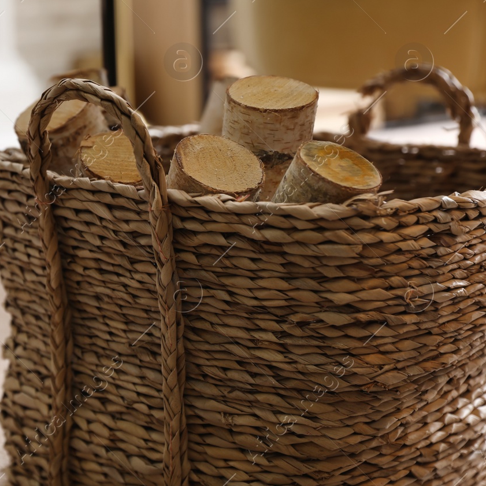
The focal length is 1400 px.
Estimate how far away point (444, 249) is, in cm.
104.5
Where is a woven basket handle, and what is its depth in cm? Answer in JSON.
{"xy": [433, 78], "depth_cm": 137.4}
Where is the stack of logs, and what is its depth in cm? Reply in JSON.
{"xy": [224, 148], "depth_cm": 114.5}
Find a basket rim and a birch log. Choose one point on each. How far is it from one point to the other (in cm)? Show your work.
Basket rim: at (277, 208), depth ≈ 102.7 cm
Birch log: at (270, 122), depth ≈ 117.4 cm
Difference across the image ≈ 7.2 cm
Depth difference = 117.4 − 102.7 = 14.7 cm
Straight-line distance = √(difference across the image² + depth difference²) = √(7.2² + 14.7²) = 16.4 cm
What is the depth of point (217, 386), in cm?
109.8
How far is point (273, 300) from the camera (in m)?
1.049
